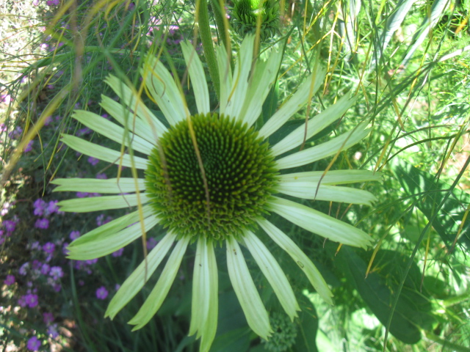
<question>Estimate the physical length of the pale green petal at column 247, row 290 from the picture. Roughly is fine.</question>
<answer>1 in.</answer>
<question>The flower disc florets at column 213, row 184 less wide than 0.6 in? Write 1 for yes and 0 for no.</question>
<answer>0</answer>
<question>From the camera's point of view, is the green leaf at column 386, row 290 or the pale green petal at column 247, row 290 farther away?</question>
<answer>The green leaf.</answer>
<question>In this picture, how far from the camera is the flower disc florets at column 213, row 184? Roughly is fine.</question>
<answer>5 in.</answer>
